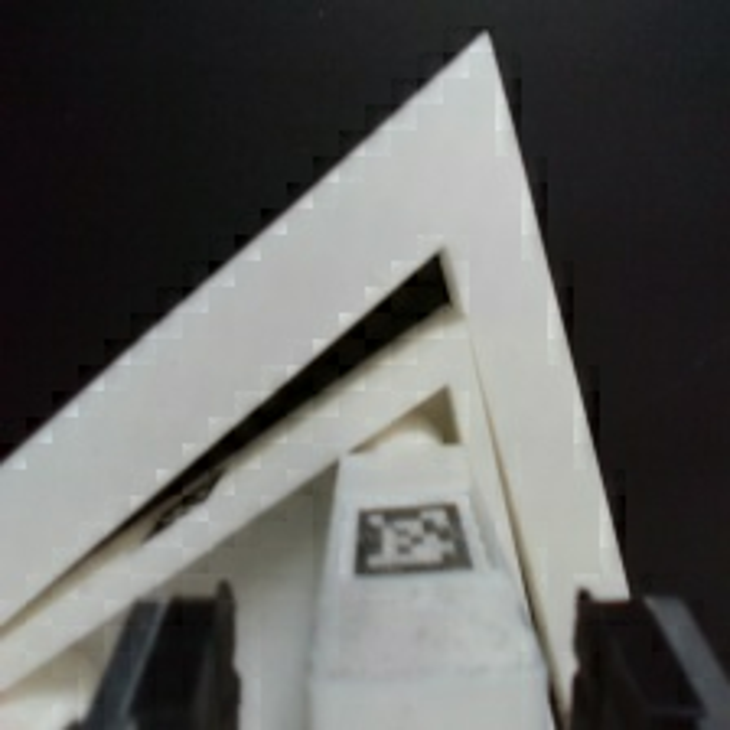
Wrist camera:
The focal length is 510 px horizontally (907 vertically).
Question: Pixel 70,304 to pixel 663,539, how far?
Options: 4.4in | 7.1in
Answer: 7.1in

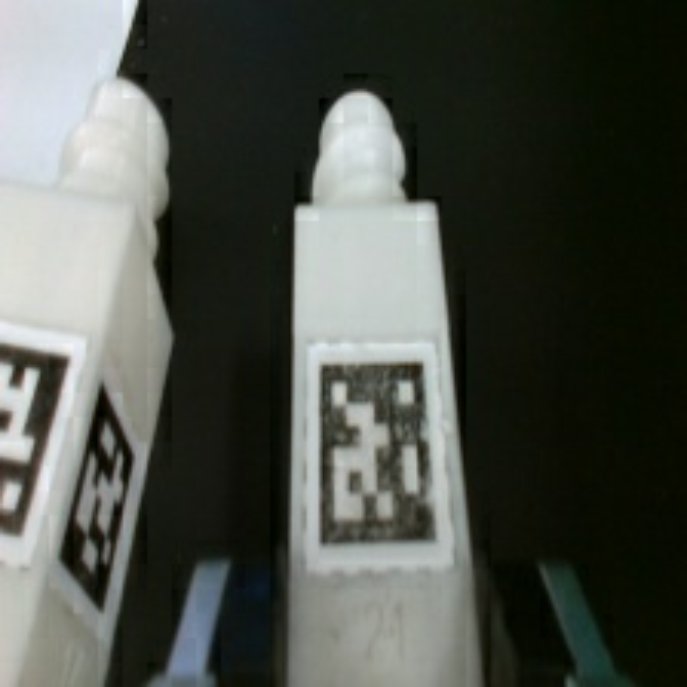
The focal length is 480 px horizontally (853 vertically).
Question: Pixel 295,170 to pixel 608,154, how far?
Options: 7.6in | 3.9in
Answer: 3.9in

